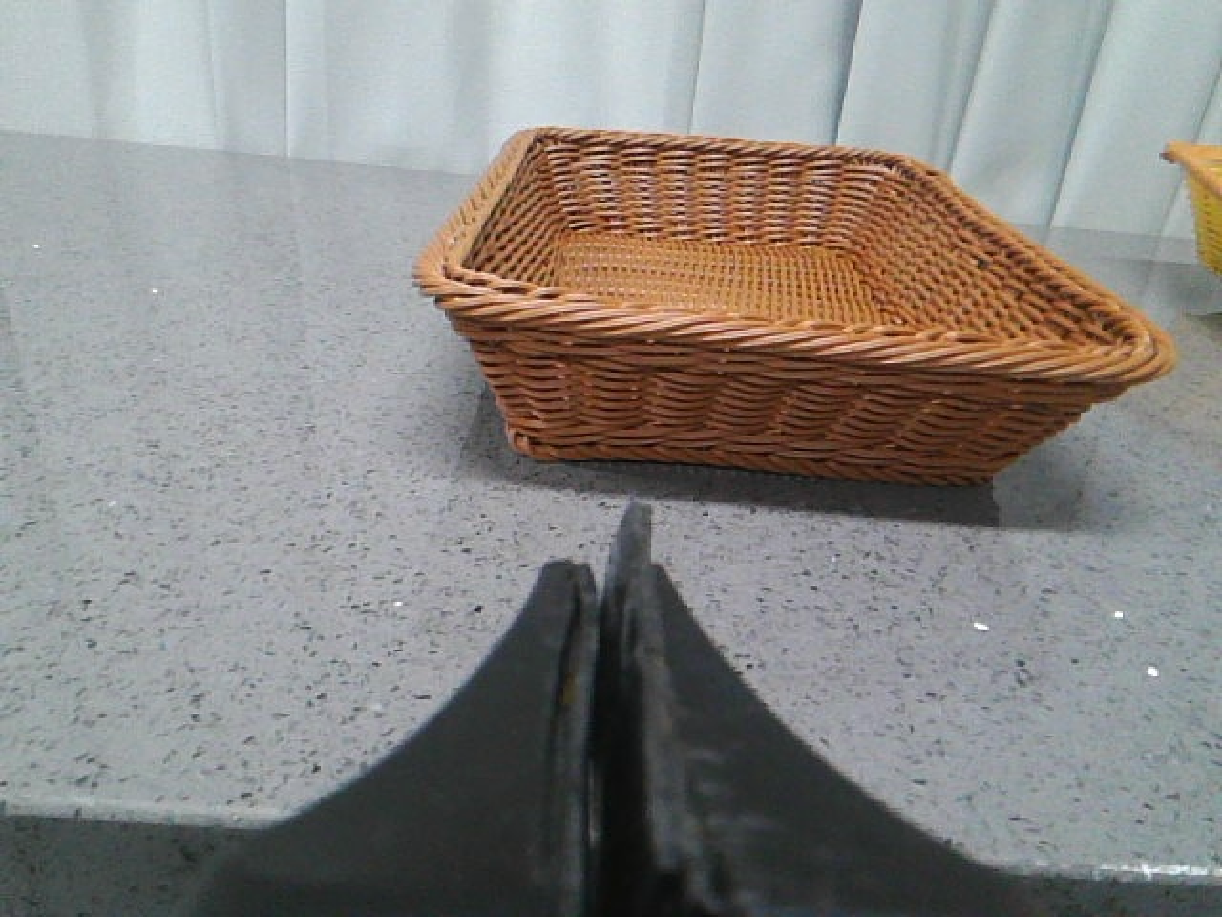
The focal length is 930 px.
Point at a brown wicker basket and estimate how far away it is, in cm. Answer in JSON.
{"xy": [764, 365], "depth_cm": 28.0}
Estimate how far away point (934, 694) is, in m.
0.234
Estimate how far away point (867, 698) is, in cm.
23.1
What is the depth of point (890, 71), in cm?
72.0
